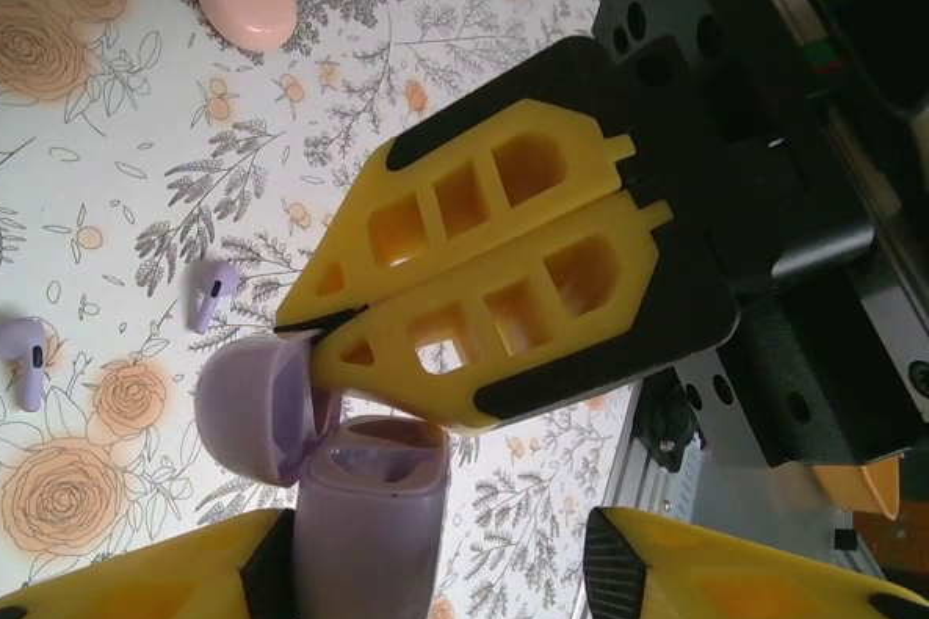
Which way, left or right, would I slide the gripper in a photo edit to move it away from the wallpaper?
Right
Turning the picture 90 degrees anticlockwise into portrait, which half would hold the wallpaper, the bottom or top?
Bottom
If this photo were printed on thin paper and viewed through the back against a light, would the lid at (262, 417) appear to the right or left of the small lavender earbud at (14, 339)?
Left
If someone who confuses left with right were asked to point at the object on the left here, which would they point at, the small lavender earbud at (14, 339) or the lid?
The lid
